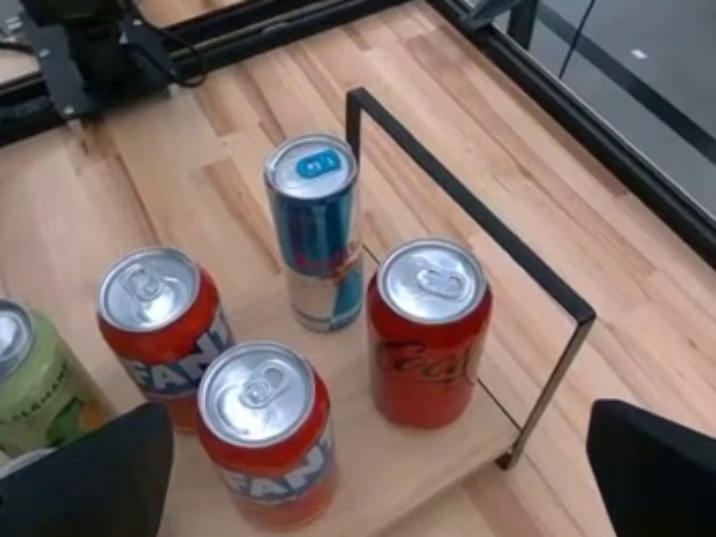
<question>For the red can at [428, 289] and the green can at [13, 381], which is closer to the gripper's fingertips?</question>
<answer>red can</answer>
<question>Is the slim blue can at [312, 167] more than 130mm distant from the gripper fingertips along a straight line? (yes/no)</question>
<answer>yes</answer>
